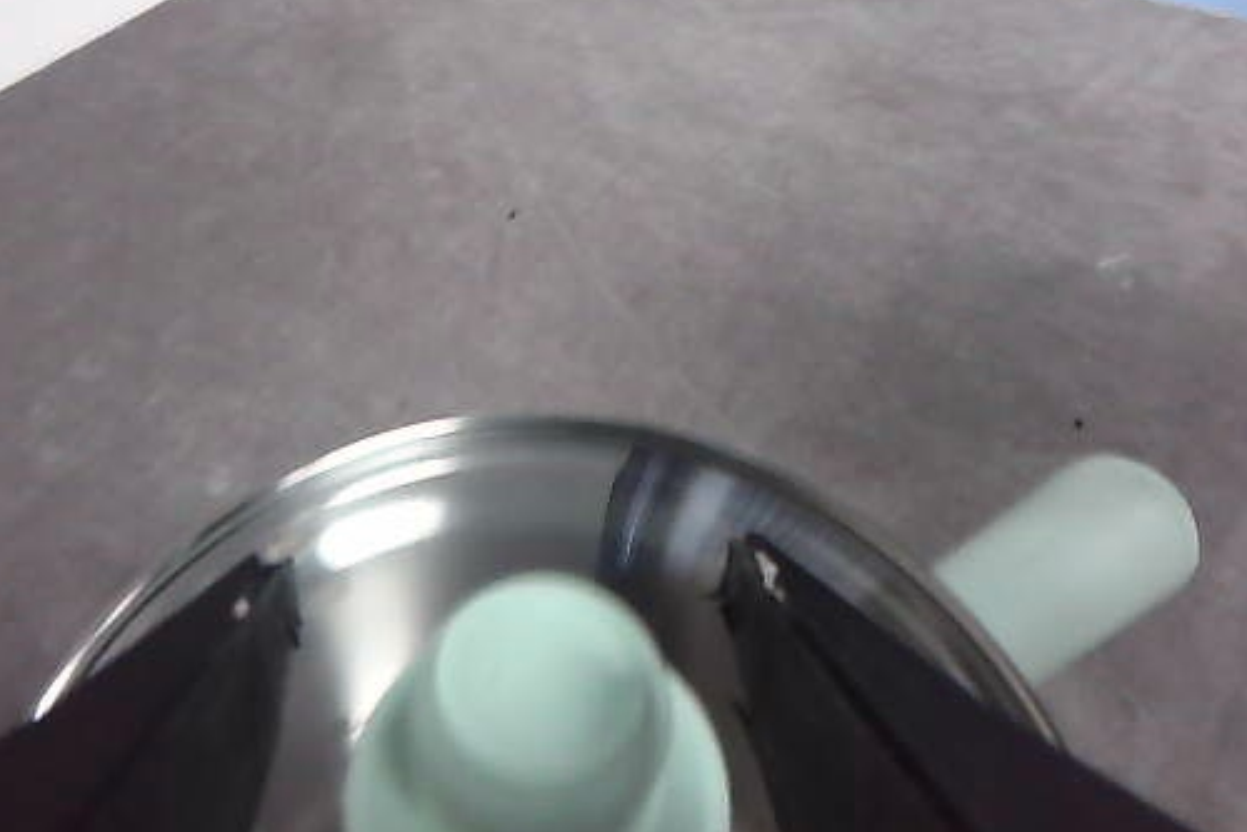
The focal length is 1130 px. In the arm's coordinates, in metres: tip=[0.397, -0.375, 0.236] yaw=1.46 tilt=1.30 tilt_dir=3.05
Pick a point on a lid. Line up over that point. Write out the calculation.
Lid: at (533, 705)
Going straight down, the gripper lands at: (522, 616)
Error right in the picture ≈ 0.001 m
Error up in the picture ≈ -0.012 m
Picture right, in the arm's axes = (cos(yaw), sin(yaw)) = (cos(1.46), sin(1.46)) = (0.111, 0.994)
Picture up, in the arm's axes = (-sin(yaw), cos(yaw)) = (-0.994, 0.111)
Move = error right × picture right + error up × picture up = 0.001 × (0.111, 0.994) + (-0.012) × (-0.994, 0.111) = (0.012, 0.000) m
Target = tip + move = (0.397, -0.375) + (0.012, 0.000) = (0.409, -0.375) m
Length of the move = √(0.012² + 0.000²) = 0.012 m
Lined up before the move (within 0.02 m)? 0.012 < 0.02, so yes
